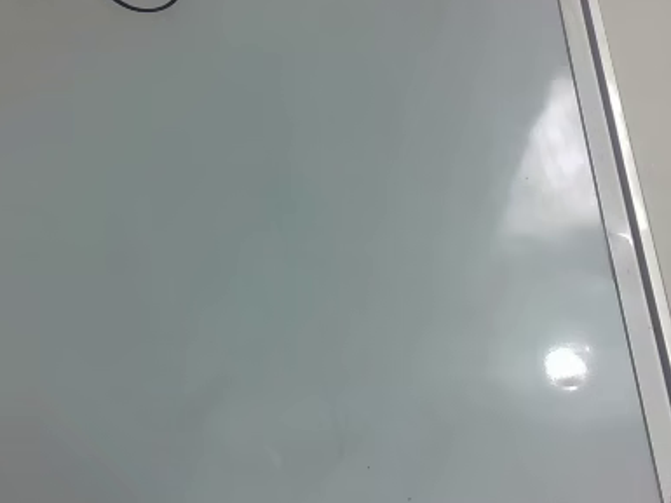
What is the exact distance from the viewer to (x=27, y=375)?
390mm

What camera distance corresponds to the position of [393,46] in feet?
1.647

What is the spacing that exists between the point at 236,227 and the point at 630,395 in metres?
0.171

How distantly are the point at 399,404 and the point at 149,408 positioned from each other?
96mm

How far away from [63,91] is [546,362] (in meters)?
0.234

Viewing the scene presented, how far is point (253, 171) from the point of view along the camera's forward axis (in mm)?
454

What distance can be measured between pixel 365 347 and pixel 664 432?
0.394 feet

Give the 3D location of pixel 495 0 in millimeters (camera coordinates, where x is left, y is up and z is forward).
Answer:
(-78, 123, 526)

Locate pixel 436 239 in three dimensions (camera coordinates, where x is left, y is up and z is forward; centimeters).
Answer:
(-4.3, 0.5, 45.2)

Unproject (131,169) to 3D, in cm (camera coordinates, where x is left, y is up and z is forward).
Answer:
(8.6, 3.5, 44.3)

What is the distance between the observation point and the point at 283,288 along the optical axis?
0.428m

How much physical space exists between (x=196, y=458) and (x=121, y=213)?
0.359 feet

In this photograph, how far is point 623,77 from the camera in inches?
20.80

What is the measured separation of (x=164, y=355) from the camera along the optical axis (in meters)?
0.404

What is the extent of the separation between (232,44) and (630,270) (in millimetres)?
202

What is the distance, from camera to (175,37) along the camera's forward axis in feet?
1.587

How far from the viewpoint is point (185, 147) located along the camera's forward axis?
1.489 feet

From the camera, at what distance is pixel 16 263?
0.413 m
